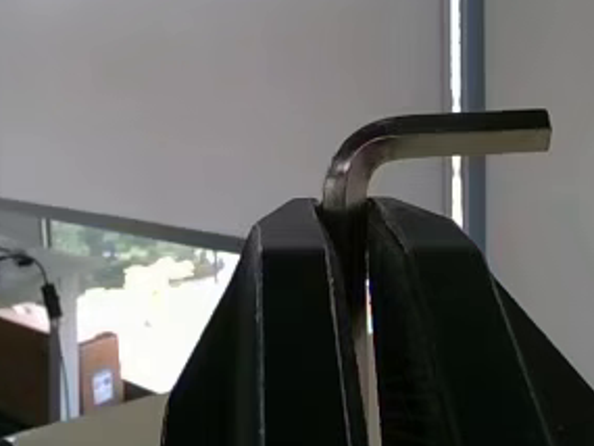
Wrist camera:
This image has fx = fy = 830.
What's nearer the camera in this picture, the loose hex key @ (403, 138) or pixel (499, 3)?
the loose hex key @ (403, 138)
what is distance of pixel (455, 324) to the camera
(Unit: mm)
approximately 71 millimeters
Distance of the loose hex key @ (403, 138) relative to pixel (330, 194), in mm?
approximately 11 millimeters
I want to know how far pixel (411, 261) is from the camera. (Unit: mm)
approximately 78 millimeters
